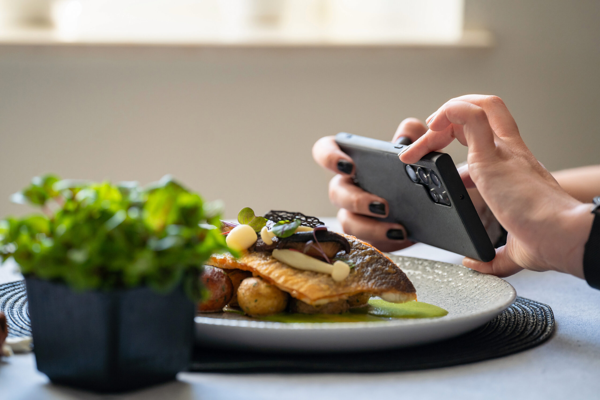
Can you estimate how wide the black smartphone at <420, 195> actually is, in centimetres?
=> 7.2
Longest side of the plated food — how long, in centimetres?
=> 17.4
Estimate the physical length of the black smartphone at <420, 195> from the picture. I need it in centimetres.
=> 17.2
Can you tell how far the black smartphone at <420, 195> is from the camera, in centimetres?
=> 74.3
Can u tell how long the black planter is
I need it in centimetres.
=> 8.7
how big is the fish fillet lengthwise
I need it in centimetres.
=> 14.5
